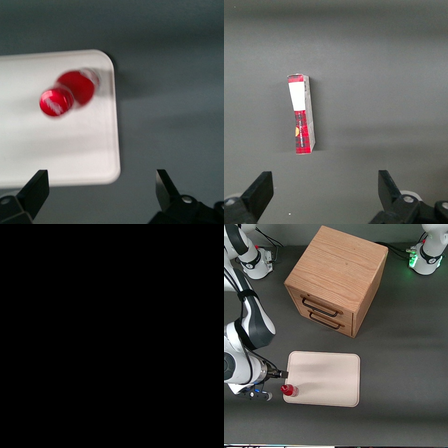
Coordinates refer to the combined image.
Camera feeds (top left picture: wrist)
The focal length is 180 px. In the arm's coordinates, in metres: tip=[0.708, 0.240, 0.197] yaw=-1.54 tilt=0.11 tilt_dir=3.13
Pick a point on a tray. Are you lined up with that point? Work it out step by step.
Tray: pixel (10, 147)
Going straight down, the gripper lands at: (107, 113)
Error right in the picture ≈ -0.202 m
Error up in the picture ≈ -0.070 m
Picture right, in the arm's axes = (cos(yaw), sin(yaw)) = (cos(-1.54), sin(-1.54)) = (0.031, -1.000)
Picture up, in the arm's axes = (-sin(yaw), cos(yaw)) = (1.000, 0.031)
Move = error right * picture right + error up * picture up = -0.202 * (0.031, -1.000) + (-0.070) * (1.000, 0.031) = (-0.076, 0.200) m
Target = tip + move = (0.708, 0.240) + (-0.076, 0.200) = (0.632, 0.440) m
Length of the move = sqrt((-0.076)^2 + 0.200^2) = 0.214 m
Lined up (within 0.02 m)? 0.214 >= 0.02, so no
